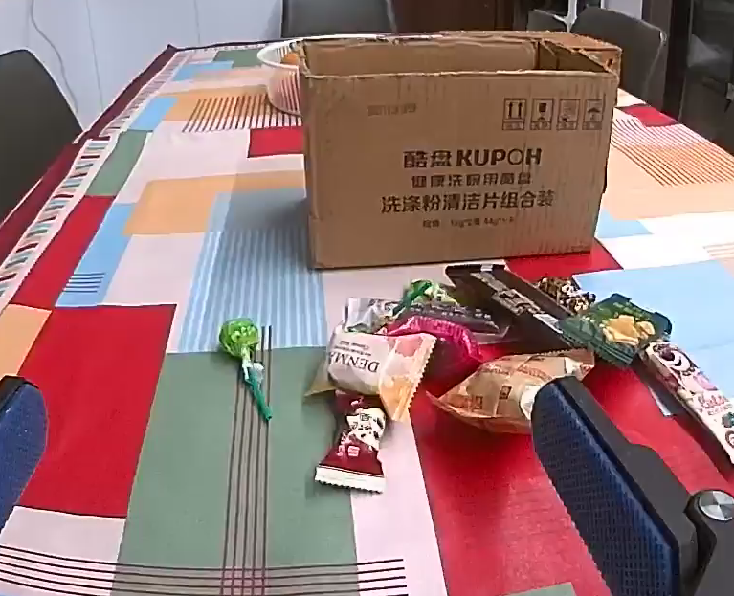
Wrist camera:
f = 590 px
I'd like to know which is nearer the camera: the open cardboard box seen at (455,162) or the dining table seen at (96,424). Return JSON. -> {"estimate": "dining table"}
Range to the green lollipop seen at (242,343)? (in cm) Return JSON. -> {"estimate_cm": 36}
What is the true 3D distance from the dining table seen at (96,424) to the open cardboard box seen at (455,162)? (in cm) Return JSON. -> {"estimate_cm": 29}
